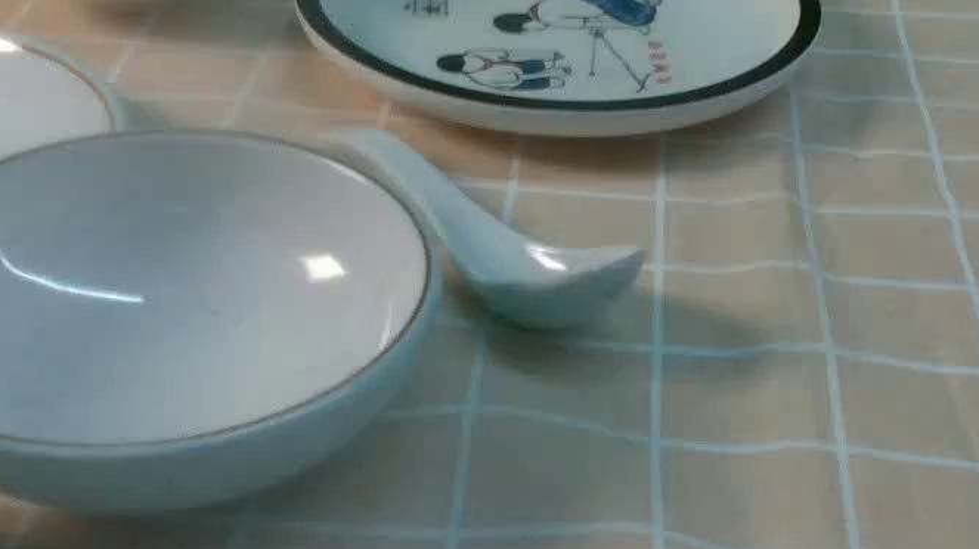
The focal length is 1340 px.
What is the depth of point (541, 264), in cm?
37.5
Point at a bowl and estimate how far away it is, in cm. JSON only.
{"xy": [143, 307], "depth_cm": 36.3}
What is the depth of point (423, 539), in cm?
31.3
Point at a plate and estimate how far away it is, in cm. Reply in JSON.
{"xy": [550, 15], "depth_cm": 51.9}
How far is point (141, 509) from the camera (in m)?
0.28
